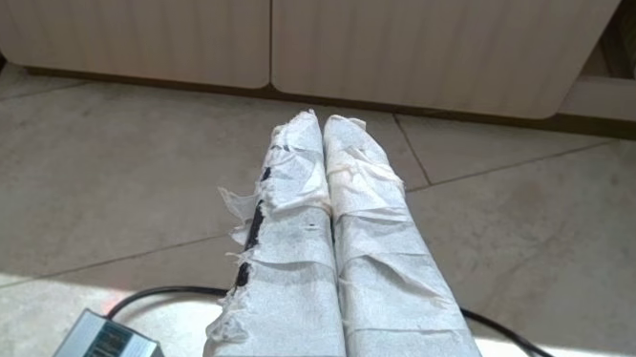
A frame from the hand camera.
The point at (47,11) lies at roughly 88.8 cm from the camera.
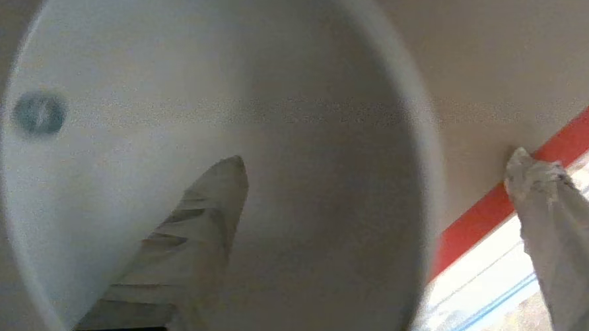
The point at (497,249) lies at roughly 30.8 cm from the camera.
